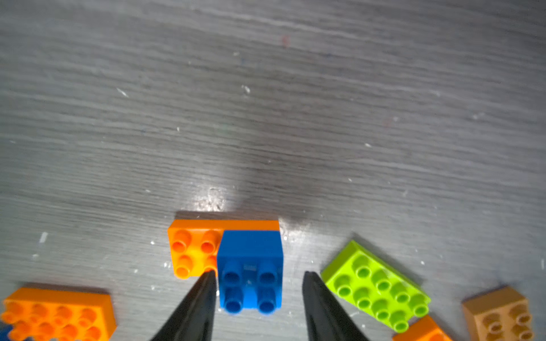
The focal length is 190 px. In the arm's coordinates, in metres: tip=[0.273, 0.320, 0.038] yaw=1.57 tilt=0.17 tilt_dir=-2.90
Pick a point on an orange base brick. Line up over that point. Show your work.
Orange base brick: pixel (192, 251)
Spot straight below the gripper: (266, 280)
Gap right in the picture ≈ -0.043 m
Gap up in the picture ≈ 0.003 m
Picture right, in the arm's axes = (cos(yaw), sin(yaw)) = (cos(1.57), sin(1.57)) = (0.001, 1.000)
Picture up, in the arm's axes = (-sin(yaw), cos(yaw)) = (-1.000, 0.001)
Move = gap right × picture right + gap up × picture up = -0.043 × (0.001, 1.000) + 0.003 × (-1.000, 0.001) = (-0.003, -0.043) m
Goal = tip + move = (0.273, 0.320) + (-0.003, -0.043) = (0.270, 0.277) m
Distance to move = √((-0.003)² + (-0.043)²) = 0.043 m
Lined up before moving (within 0.02 m)? 0.043 ≥ 0.02, so no
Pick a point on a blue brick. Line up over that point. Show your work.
Blue brick: pixel (251, 266)
Spot straight below the gripper: (266, 280)
Gap right in the picture ≈ -0.007 m
Gap up in the picture ≈ 0.012 m
Picture right, in the arm's axes = (cos(yaw), sin(yaw)) = (cos(1.57), sin(1.57)) = (0.001, 1.000)
Picture up, in the arm's axes = (-sin(yaw), cos(yaw)) = (-1.000, 0.001)
Move = gap right × picture right + gap up × picture up = -0.007 × (0.001, 1.000) + 0.012 × (-1.000, 0.001) = (-0.012, -0.007) m
Goal = tip + move = (0.273, 0.320) + (-0.012, -0.007) = (0.261, 0.313) m
Distance to move = √((-0.012)² + (-0.007)²) = 0.014 m
Lined up before moving (within 0.02 m)? 0.014 < 0.02, so yes
